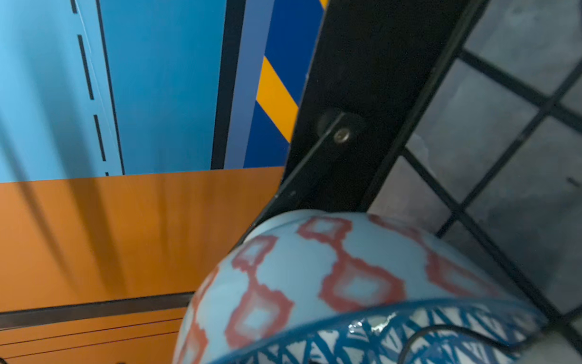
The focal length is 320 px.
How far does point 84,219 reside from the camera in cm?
22.2

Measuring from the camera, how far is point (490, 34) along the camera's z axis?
13.1 cm

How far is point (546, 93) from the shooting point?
11.6 cm

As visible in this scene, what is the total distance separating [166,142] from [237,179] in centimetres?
6.6

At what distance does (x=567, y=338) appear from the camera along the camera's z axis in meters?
0.117

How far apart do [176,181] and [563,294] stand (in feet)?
0.673

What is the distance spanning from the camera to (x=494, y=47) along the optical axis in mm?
130

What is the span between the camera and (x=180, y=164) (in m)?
0.223

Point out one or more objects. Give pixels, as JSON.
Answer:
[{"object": "bowl", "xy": [339, 305]}]

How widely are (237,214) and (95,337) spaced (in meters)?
0.254

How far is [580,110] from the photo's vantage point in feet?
0.360

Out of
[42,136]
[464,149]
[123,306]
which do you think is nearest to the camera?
[464,149]

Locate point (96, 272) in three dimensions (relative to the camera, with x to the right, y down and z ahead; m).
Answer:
(-0.184, 0.081, 0.269)

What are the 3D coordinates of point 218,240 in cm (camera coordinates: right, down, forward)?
(-7.1, 5.3, 29.9)

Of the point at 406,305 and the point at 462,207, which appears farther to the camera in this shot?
the point at 462,207

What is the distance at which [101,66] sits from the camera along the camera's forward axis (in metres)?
0.159

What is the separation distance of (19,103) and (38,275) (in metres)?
0.170
